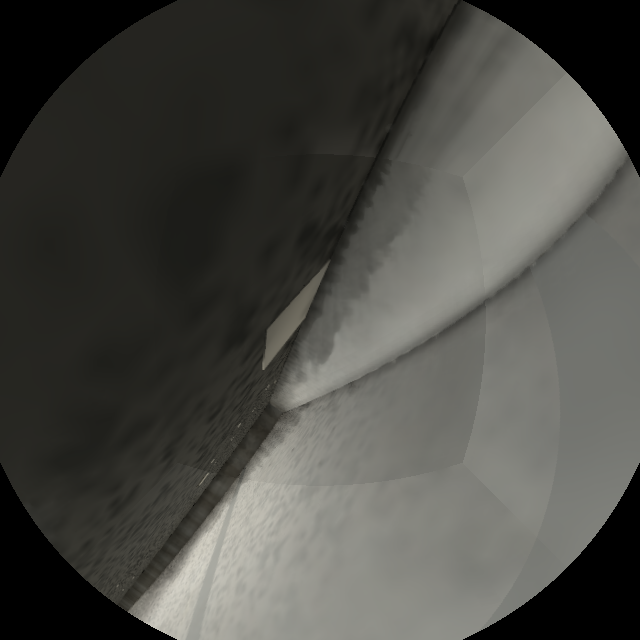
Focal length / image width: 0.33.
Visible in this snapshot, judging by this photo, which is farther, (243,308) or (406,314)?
(406,314)

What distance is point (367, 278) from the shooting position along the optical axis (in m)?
0.292

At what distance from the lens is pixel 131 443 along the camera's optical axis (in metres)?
0.075

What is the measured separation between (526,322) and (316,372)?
0.602m

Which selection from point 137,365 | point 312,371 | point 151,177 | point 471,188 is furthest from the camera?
point 312,371

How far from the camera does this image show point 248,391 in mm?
384

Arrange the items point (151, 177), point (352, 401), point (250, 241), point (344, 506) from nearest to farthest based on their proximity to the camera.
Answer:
point (151, 177) → point (250, 241) → point (344, 506) → point (352, 401)

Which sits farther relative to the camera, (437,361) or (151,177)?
(437,361)

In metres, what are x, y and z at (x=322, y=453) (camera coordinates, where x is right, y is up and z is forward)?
(0.005, -0.281, 0.384)

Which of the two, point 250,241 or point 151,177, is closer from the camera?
point 151,177

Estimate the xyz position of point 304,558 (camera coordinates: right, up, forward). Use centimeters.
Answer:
(-1.9, -29.5, 13.9)

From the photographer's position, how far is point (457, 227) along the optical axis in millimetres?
172

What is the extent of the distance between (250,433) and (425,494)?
2.362 m

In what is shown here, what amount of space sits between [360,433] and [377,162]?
374 millimetres

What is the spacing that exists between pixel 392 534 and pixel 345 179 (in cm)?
29.7

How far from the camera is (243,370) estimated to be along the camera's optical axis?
0.247 metres

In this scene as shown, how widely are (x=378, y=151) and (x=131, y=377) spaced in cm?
25.4

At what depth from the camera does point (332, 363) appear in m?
0.554

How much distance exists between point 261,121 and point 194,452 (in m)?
0.376

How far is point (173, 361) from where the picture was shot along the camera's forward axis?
0.297 ft

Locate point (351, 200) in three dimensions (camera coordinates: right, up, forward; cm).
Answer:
(3.4, 12.8, 20.0)

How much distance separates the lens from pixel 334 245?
10.79 inches

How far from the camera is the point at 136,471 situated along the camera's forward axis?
0.290ft
